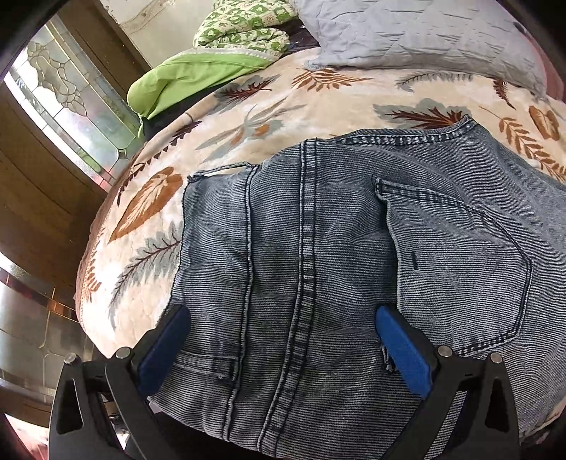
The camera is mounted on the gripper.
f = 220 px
I wonder if the surface at (270, 346) is further away from the camera than the surface at (300, 202). Yes or no? -> No.
What depth does the camera see the surface at (290, 233) at? Answer in a sentence. -> Seen from the camera, the surface at (290, 233) lies at a depth of 12.5 centimetres.
The surface at (263, 85) farther than the surface at (439, 173) by? Answer in a sentence. -> The distance from the camera to the surface at (263, 85) exceeds that to the surface at (439, 173) by 24.3 centimetres.
The surface at (256, 120) is how far from the camera? Answer in a sentence. -> From the lens, the surface at (256, 120) is about 28.3 centimetres away.
